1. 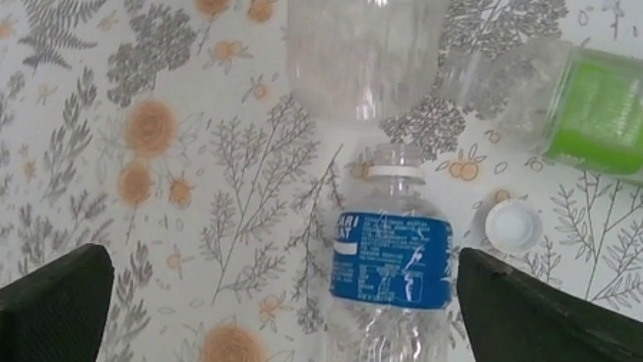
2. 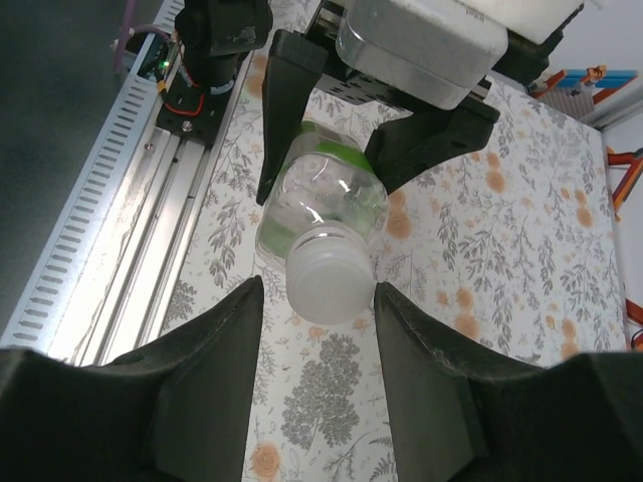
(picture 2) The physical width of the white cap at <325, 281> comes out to 3.3 centimeters.
